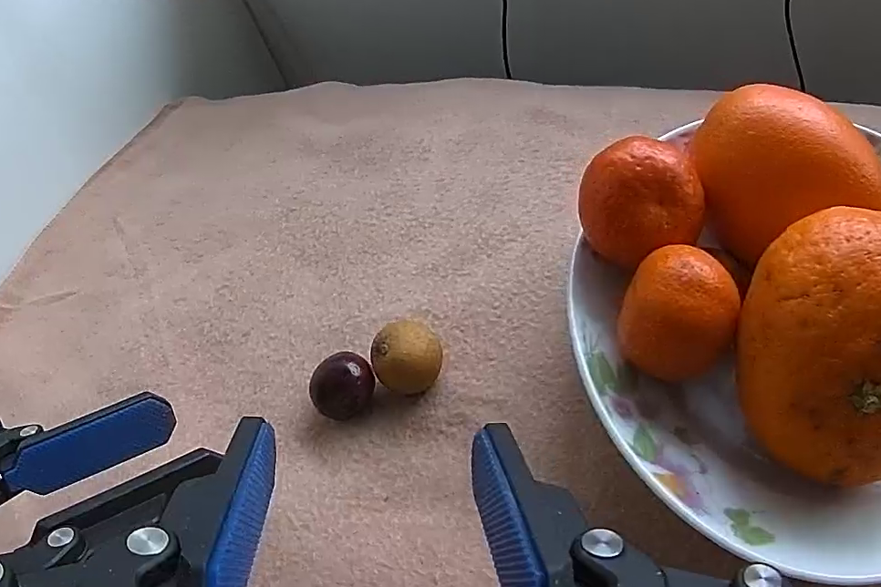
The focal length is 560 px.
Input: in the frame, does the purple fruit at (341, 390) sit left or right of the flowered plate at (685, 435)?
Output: left
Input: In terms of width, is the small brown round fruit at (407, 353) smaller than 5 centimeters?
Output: Yes
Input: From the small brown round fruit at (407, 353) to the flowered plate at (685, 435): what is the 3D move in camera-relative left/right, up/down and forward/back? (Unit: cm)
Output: right by 7.4, down by 1.9 and back by 5.2
